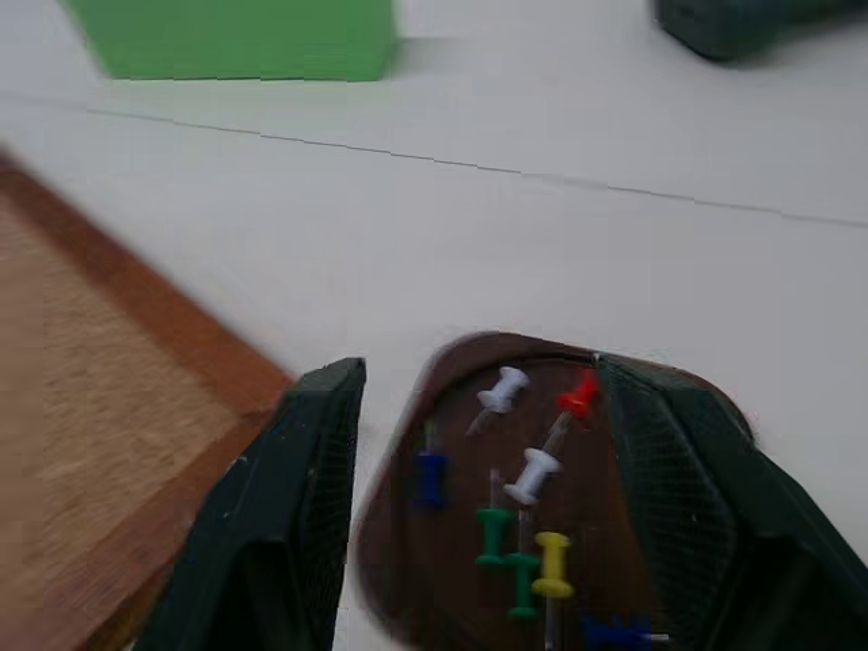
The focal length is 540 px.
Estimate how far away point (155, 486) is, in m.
0.14
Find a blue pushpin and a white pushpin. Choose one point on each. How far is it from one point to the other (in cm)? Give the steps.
Blue pushpin: pixel (429, 460), depth ≈ 14.7 cm
White pushpin: pixel (498, 399), depth ≈ 15.7 cm
Difference across the image ≈ 2.6 cm
Depth difference = 15.7 − 14.7 = 1.0 cm
Total distance = √(difference across the image² + depth difference²) = √(2.6² + 1.0²) = 2.8 cm
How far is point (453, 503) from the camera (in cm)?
14.1
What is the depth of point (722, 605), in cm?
6.3
